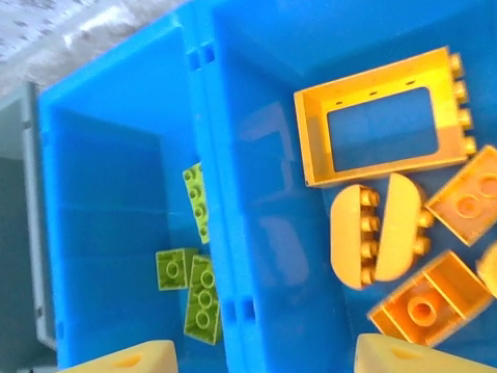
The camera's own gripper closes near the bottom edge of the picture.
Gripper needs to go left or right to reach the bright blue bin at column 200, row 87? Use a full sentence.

Measured against the claw, the bright blue bin at column 200, row 87 lies left.

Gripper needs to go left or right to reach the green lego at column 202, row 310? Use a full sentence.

Measured against the claw, the green lego at column 202, row 310 lies left.

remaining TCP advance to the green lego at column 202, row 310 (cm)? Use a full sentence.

The along-axis distance from the fingertips to the green lego at column 202, row 310 works out to 18 centimetres.

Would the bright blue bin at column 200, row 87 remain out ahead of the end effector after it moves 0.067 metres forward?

Yes

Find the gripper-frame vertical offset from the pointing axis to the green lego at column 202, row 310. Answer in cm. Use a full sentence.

In gripper coordinates, the vertical correction needed to align with the green lego at column 202, row 310 is 14 centimetres down.

